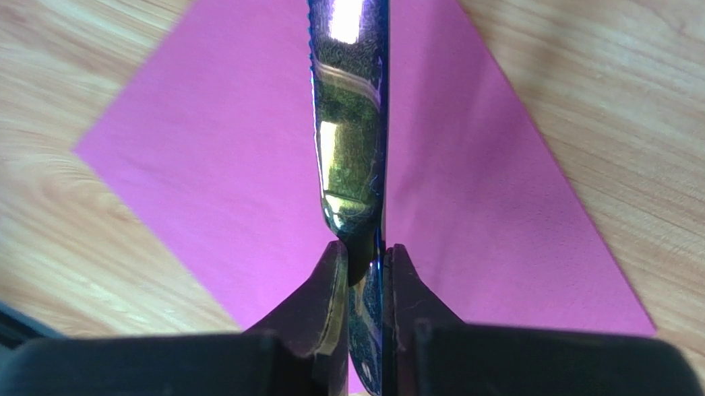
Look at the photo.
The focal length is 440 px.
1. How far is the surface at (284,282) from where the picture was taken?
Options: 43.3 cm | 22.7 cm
22.7 cm
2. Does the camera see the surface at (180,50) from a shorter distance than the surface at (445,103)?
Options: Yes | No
No
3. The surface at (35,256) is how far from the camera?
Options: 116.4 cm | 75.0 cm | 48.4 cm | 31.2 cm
31.2 cm
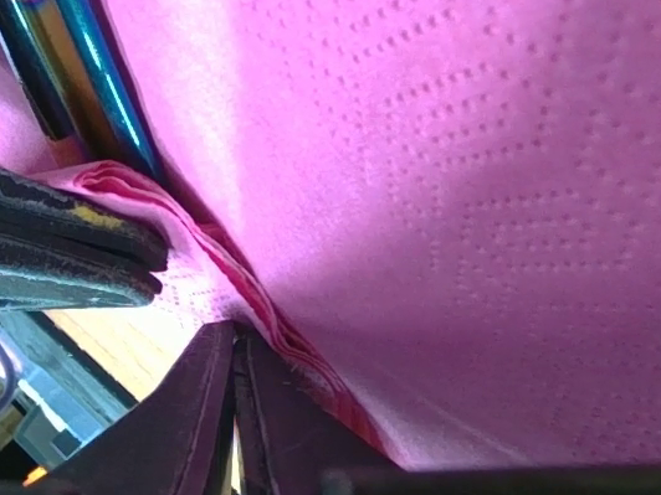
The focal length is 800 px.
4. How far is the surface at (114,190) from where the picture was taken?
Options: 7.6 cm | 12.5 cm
12.5 cm
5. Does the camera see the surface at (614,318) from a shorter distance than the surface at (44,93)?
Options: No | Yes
Yes
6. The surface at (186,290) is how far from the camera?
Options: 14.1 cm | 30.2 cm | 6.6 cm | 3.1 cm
14.1 cm
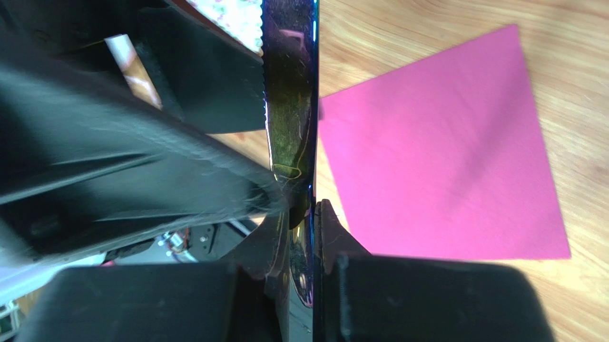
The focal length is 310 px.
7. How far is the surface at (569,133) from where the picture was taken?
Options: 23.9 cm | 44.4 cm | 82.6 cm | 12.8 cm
23.9 cm
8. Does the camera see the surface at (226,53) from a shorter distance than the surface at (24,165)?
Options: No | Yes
No
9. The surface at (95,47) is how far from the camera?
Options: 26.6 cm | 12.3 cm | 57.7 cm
12.3 cm
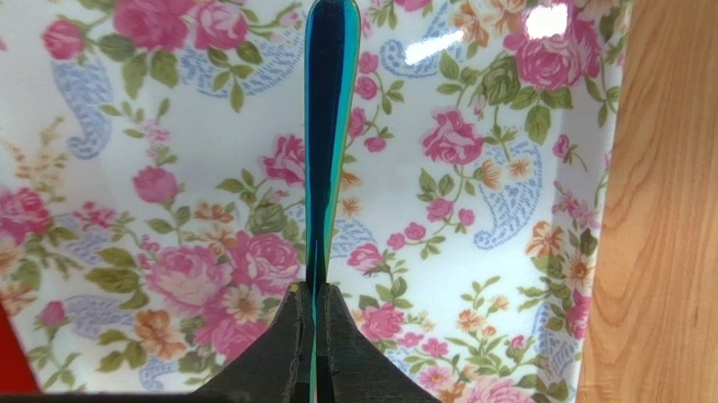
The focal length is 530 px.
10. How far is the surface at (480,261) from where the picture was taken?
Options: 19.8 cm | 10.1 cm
19.8 cm
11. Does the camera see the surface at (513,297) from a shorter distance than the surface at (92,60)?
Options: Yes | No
No
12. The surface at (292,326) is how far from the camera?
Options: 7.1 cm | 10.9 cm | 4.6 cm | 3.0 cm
10.9 cm
